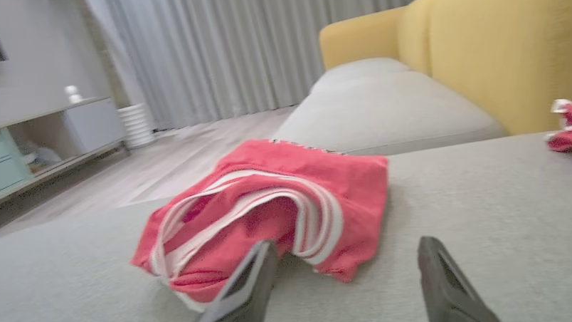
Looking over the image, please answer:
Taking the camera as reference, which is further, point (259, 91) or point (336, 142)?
point (259, 91)

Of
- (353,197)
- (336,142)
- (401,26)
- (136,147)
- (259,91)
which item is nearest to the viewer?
(353,197)

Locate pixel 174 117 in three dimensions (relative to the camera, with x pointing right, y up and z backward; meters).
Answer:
(-1.220, 0.463, -4.293)

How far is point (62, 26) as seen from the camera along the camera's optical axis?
3.43 meters

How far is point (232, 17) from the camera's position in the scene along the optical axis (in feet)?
12.75

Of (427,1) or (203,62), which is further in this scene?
(203,62)

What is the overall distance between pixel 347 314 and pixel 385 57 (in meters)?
2.90

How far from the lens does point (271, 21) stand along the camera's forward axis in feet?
12.54

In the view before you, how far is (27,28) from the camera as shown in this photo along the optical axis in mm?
3074

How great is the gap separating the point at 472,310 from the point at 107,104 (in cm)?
343.7

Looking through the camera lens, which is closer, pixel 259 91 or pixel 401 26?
pixel 401 26

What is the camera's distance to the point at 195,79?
413.9 centimetres

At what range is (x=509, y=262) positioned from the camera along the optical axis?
0.22 metres

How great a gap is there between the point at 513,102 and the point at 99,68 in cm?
381.1

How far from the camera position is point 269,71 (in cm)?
396.3

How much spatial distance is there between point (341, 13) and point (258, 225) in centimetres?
377.1

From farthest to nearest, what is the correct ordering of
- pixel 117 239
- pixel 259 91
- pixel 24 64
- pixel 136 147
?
pixel 259 91
pixel 136 147
pixel 24 64
pixel 117 239

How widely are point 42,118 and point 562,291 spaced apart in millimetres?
3186

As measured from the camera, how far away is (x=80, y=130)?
9.277 ft

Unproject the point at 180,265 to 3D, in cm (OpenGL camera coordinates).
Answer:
(-7.3, -7.3, -25.0)

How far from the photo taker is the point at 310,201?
0.793ft

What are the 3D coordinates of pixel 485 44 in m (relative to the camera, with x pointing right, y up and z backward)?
(0.481, 0.284, -0.836)

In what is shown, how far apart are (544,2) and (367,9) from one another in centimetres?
329.7
